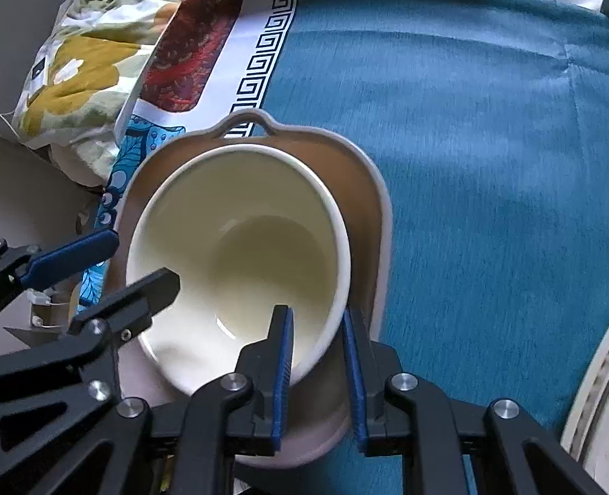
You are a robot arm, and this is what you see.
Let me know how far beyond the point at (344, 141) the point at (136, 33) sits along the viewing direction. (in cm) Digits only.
42.9

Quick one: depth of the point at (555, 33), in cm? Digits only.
15.1

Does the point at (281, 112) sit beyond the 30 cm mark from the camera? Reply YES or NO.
NO.

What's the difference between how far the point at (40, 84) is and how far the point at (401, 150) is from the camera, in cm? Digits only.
33.9

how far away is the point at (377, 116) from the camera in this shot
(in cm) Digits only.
19.0

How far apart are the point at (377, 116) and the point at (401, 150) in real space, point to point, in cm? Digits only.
2.8

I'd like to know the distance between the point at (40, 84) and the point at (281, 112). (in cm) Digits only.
71.5

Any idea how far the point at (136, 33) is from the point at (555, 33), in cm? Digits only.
74.3

